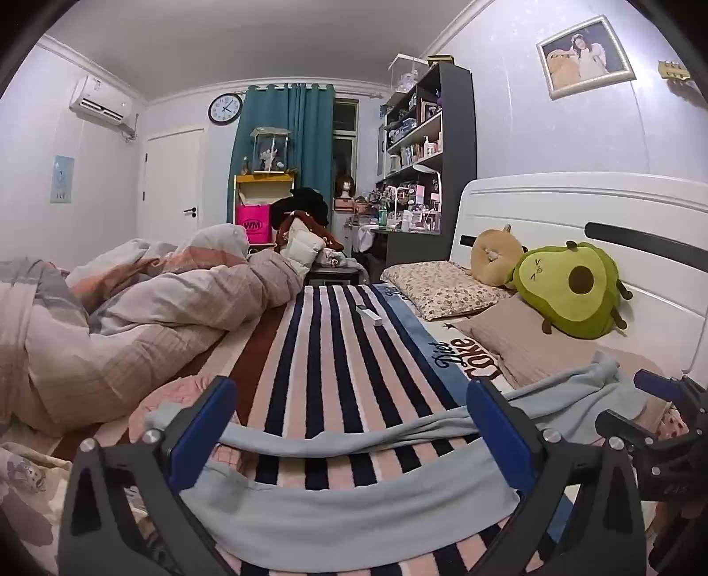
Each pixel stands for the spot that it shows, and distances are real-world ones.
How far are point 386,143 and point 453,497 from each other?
290.8 cm

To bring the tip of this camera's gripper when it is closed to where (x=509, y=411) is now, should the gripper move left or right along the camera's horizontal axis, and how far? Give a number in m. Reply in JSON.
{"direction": "right", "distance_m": 0.060}

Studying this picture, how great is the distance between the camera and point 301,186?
271.4 cm

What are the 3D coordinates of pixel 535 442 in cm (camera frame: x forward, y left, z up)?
(6.5, -6.1, -4.8)

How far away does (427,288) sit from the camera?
1.06 m

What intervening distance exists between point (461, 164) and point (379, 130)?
1750 millimetres

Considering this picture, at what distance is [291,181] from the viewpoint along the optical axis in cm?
258.1

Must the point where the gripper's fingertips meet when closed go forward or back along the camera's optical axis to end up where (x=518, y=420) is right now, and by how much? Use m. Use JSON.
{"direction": "back", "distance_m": 0.053}

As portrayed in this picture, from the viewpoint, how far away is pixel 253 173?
243.6cm

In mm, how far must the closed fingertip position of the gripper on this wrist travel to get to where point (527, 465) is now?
92

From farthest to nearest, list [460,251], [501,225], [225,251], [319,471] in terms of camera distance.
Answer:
[460,251]
[501,225]
[225,251]
[319,471]

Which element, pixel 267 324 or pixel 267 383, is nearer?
pixel 267 383

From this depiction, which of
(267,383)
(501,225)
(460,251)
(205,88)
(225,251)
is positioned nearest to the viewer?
(267,383)

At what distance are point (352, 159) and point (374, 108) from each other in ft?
2.40

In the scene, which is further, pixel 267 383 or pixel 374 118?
pixel 374 118

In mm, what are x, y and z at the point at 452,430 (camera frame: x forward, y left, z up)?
(406, -174, -227)

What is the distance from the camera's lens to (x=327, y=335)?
2.666ft

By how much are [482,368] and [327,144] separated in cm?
281.3

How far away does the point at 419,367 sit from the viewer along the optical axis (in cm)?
63.8

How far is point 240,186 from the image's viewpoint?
255.2 cm

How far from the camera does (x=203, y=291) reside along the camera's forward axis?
625 millimetres

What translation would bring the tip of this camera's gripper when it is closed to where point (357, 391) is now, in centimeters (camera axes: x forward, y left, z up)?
(41.5, -1.4, -15.9)

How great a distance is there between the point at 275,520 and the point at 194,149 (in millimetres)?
3455

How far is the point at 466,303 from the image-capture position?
944 mm

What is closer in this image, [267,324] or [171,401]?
[171,401]

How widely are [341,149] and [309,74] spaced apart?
1063 millimetres

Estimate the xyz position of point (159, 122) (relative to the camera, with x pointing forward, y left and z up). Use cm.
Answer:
(219.4, 239.3, 217.9)
